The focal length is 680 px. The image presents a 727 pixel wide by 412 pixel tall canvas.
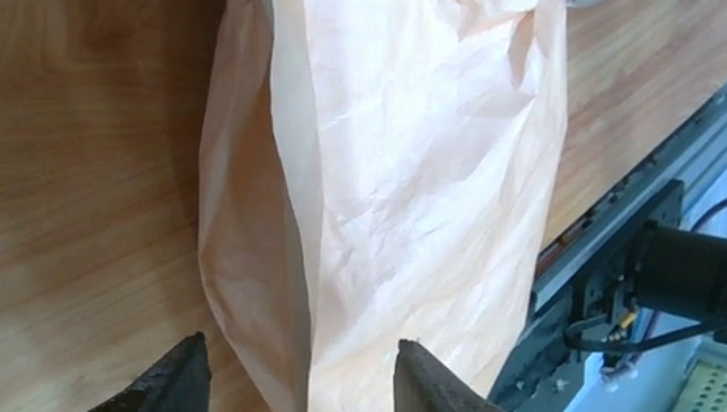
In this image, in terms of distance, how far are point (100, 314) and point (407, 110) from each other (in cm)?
9.6

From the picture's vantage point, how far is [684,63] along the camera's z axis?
21.41 inches

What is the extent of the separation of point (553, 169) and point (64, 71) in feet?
0.470

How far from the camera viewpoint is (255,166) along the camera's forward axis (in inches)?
5.75

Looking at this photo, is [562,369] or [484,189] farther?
[562,369]

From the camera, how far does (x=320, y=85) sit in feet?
0.442

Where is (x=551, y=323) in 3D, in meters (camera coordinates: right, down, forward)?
(0.119, 0.076, 0.435)

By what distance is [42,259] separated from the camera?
6.21 inches

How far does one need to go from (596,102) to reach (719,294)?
6.46 inches

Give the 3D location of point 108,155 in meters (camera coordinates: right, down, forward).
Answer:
(-0.065, -0.013, 0.168)

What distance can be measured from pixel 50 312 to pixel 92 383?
0.025m

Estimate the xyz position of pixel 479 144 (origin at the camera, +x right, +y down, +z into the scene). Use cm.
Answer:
(2.8, -1.5, 17.3)

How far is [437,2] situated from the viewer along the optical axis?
152mm

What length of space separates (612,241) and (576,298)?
0.060 m

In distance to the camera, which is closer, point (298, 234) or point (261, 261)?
point (298, 234)

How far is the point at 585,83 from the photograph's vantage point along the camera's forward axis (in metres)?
0.401

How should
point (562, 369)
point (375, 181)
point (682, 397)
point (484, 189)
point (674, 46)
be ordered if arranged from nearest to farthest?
point (375, 181) < point (484, 189) < point (562, 369) < point (674, 46) < point (682, 397)

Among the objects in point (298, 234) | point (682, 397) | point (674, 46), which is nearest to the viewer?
point (298, 234)

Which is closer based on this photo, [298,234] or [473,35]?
[298,234]

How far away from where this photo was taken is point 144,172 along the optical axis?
0.583 ft

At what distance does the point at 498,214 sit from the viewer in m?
0.193

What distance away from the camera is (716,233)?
77.0 cm

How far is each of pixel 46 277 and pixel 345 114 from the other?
84 millimetres
